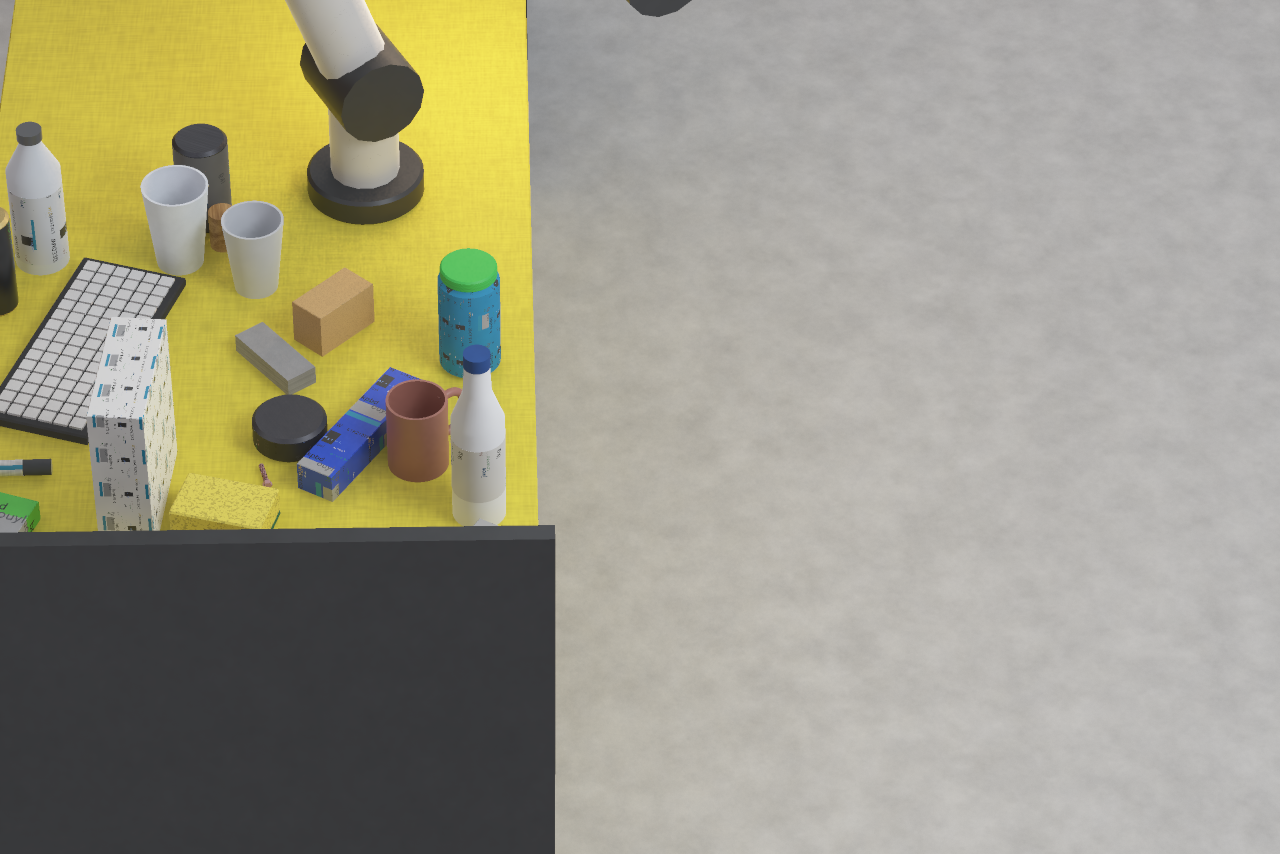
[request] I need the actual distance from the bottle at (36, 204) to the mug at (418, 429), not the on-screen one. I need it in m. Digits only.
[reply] 0.59
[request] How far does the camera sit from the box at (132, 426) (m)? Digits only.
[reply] 4.23
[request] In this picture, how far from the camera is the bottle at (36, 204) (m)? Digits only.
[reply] 4.64
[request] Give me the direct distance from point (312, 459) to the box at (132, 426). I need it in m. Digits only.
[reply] 0.26
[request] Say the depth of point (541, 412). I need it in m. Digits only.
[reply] 5.78
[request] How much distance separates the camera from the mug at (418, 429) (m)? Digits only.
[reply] 4.39
